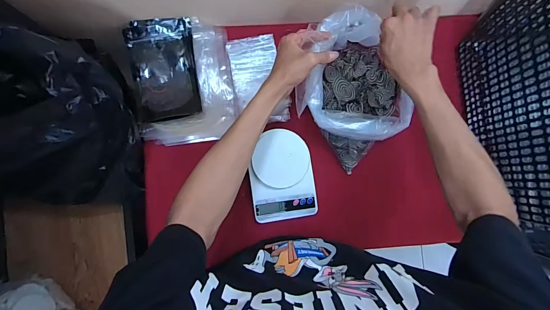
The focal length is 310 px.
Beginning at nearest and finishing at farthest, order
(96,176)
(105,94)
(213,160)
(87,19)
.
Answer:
(213,160), (105,94), (87,19), (96,176)

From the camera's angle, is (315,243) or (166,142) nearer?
(315,243)

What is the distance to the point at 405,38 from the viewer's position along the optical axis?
501mm

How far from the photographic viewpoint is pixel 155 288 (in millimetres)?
328

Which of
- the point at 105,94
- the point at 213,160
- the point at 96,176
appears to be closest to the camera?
the point at 213,160

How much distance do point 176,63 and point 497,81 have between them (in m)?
0.598

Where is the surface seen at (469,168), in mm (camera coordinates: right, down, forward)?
(280, 20, 443)

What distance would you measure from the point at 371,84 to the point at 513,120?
25.4cm

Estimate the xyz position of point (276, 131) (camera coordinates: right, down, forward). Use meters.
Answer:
(0.003, -0.046, 0.626)

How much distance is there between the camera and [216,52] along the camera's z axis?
2.163 feet

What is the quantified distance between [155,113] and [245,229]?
11.47 inches

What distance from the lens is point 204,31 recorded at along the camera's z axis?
64.5cm

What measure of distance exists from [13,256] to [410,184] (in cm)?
101.6

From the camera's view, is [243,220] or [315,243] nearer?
[315,243]

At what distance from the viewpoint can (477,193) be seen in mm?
434

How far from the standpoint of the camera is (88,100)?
19.73 inches

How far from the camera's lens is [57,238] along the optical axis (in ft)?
2.761

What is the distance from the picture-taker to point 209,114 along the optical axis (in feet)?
2.113

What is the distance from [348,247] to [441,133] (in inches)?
8.80

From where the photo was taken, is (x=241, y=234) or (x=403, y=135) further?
(x=403, y=135)

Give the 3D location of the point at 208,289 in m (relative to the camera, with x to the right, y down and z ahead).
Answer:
(-0.081, 0.163, 0.381)

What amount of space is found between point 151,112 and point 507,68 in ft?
2.097

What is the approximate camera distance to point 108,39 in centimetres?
63.4
